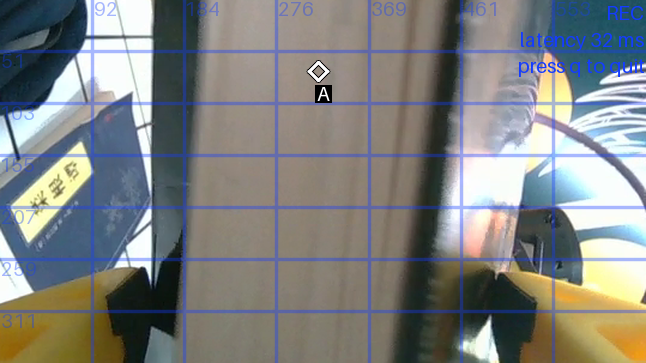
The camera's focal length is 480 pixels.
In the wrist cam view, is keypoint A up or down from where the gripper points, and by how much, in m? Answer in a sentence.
The gripper's vertical error to keypoint A, expressed in its own frame, is 0.053 m up.
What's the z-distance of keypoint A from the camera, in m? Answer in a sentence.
Along the camera's viewing axis, keypoint A is 0.056 m out.
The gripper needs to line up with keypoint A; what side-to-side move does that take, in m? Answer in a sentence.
To be in line with keypoint A, the fingertips should slide 0.001 m left.
